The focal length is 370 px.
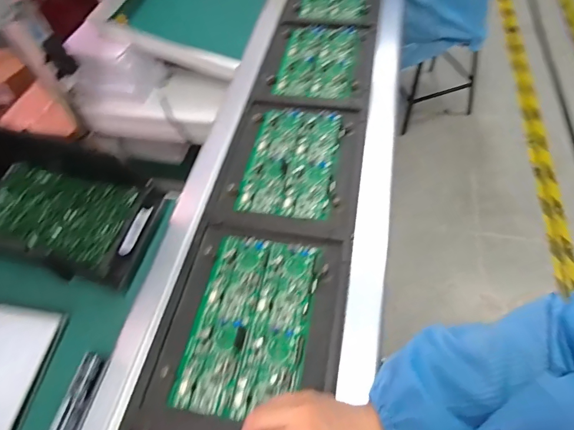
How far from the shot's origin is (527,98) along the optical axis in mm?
1561

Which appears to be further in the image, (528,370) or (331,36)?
(331,36)

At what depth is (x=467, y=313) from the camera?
1243mm

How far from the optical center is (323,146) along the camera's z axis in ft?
2.097

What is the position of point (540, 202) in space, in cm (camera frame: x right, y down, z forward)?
(94.7, -5.1, 133.6)

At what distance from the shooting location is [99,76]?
33.54 inches

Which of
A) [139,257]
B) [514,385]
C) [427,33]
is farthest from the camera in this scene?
[427,33]

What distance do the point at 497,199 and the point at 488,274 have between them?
0.309 meters

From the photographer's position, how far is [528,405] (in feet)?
1.001

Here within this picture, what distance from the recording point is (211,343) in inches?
19.66

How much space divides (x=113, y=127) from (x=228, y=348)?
713 millimetres

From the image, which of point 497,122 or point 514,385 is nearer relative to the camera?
point 514,385

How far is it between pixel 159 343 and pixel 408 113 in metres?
1.308

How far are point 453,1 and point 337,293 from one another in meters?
1.053

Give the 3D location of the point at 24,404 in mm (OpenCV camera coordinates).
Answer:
(-290, 206, 455)

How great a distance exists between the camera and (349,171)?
0.599m

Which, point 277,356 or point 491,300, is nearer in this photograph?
point 277,356

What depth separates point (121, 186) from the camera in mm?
576

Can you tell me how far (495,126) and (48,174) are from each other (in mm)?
1568

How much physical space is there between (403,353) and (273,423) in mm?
146

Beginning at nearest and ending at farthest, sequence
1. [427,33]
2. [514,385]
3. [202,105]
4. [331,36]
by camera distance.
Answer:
[514,385], [331,36], [202,105], [427,33]

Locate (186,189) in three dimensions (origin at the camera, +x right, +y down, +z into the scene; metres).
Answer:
(-0.167, -0.047, 0.634)

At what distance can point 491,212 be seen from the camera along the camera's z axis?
1358mm
